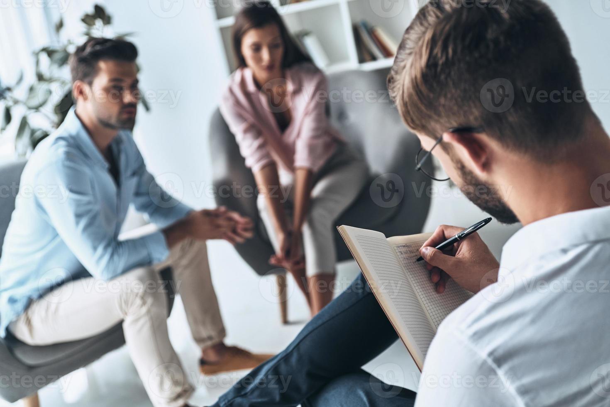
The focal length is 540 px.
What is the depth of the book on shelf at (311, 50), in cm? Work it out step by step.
Edge pixels: (300, 30), (327, 66)
True size: about 21.2 cm
Size in pixels = sqrt((327 - 300)^2 + (66 - 30)^2) = 45 px
Depth = focal length * true size / size in pixels = 540 * 21.2 / 45 = 254.4 cm
